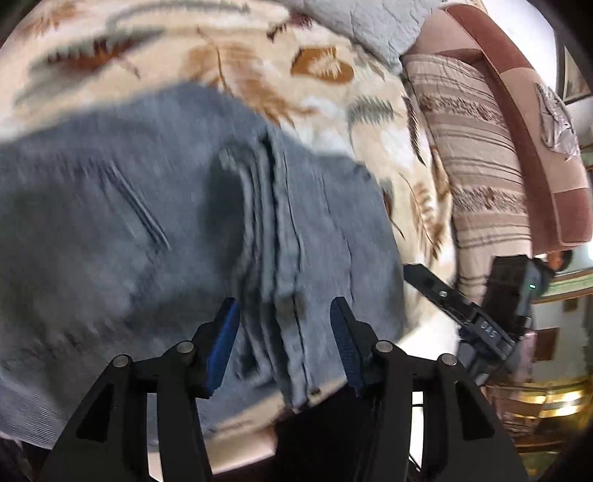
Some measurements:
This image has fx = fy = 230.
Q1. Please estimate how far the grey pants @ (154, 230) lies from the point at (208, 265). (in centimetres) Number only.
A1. 3.8

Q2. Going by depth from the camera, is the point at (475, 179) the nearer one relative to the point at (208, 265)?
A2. no

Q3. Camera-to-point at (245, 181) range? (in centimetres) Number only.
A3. 13.2

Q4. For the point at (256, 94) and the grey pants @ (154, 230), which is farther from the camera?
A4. point at (256, 94)

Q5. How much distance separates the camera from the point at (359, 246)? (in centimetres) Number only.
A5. 19.1

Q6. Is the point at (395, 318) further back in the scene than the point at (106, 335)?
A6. yes

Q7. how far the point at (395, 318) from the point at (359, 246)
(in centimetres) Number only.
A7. 9.4

